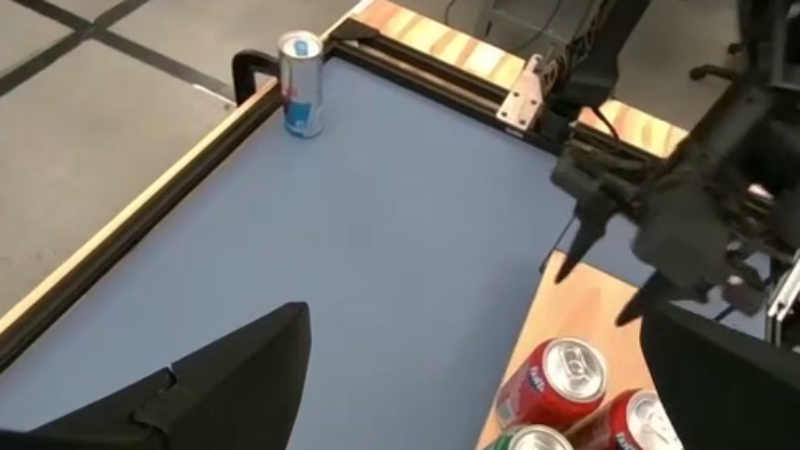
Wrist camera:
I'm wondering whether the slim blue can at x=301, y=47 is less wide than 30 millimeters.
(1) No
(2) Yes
1

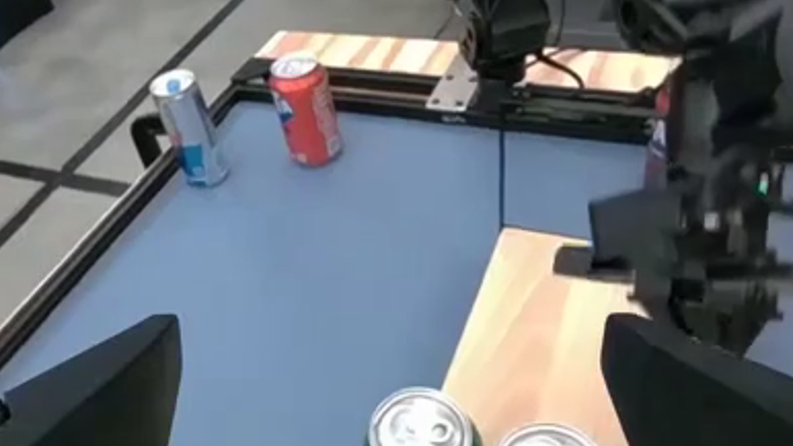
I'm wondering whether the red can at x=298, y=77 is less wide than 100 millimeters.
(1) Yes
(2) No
1

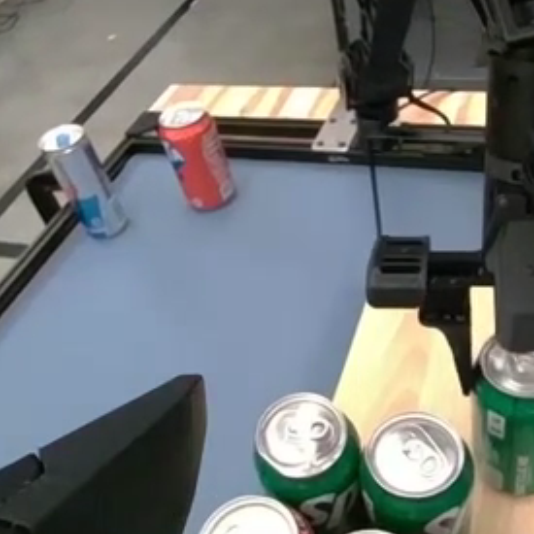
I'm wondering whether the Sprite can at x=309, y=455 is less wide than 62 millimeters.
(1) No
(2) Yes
1

